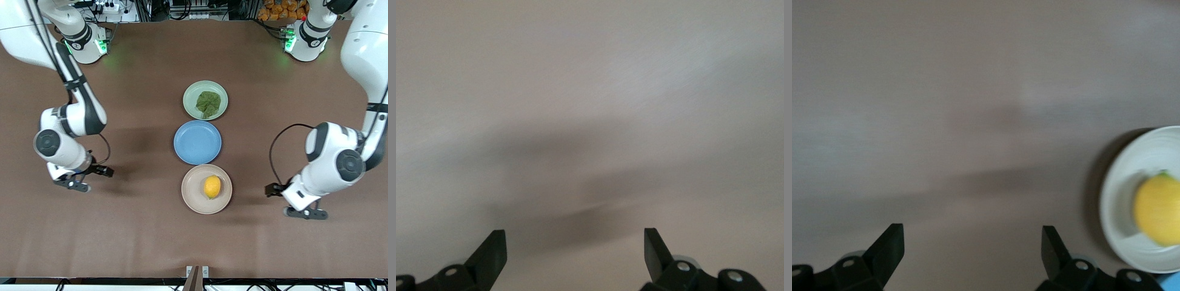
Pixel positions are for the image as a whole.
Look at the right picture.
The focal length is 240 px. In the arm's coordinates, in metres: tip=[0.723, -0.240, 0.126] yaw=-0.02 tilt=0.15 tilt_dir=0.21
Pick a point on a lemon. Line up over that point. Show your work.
Lemon: at (1158, 209)
Where the gripper would land: (964, 193)
Error right in the picture ≈ 0.222 m
Error up in the picture ≈ -0.020 m
Picture right, in the arm's axes = (cos(yaw), sin(yaw)) = (cos(-0.02), sin(-0.02)) = (1.000, -0.020)
Picture up, in the arm's axes = (-sin(yaw), cos(yaw)) = (0.020, 1.000)
Move = error right * picture right + error up * picture up = 0.222 * (1.000, -0.020) + (-0.020) * (0.020, 1.000) = (0.222, -0.024) m
Goal = tip + move = (0.723, -0.240) + (0.222, -0.024) = (0.945, -0.264) m
Length of the move = sqrt(0.222^2 + (-0.024)^2) = 0.223 m
Lined up already (within 0.02 m)? 0.223 >= 0.02, so no
